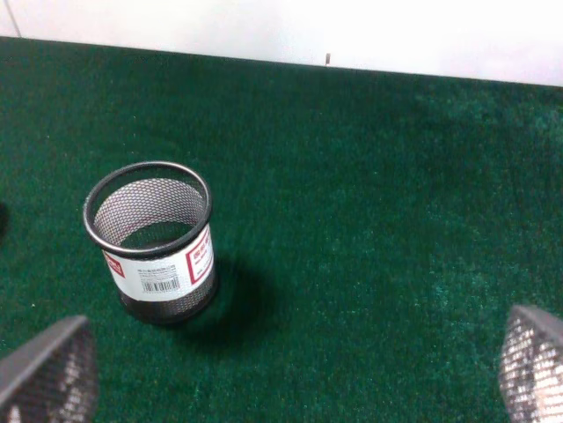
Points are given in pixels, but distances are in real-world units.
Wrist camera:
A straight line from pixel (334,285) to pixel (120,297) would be 17.3 cm long.
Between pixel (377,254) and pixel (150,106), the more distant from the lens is pixel (150,106).
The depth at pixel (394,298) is 44.4 cm.
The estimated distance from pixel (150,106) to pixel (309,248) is 26.6 cm.
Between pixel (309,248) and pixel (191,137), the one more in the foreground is pixel (309,248).
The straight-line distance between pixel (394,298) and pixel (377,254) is 4.6 cm.
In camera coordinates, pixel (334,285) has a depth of 45.2 cm.
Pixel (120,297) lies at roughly 42.1 cm from the camera.
